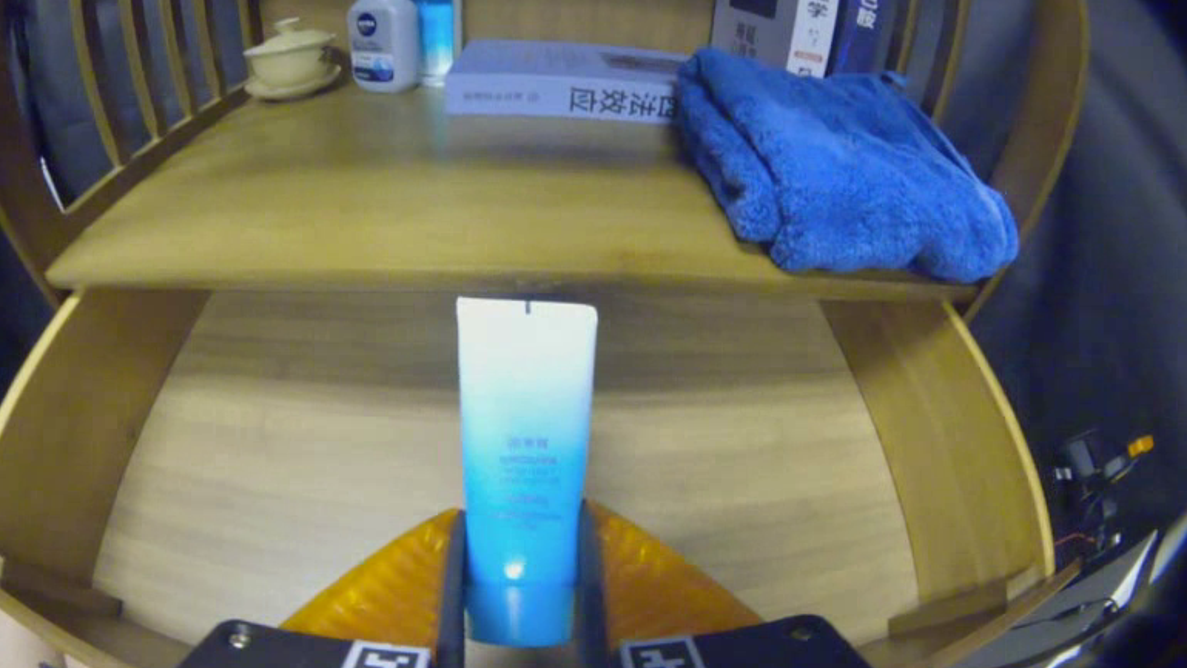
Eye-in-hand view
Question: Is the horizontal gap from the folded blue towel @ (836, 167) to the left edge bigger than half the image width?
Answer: yes

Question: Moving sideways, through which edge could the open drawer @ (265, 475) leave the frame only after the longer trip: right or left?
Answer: right

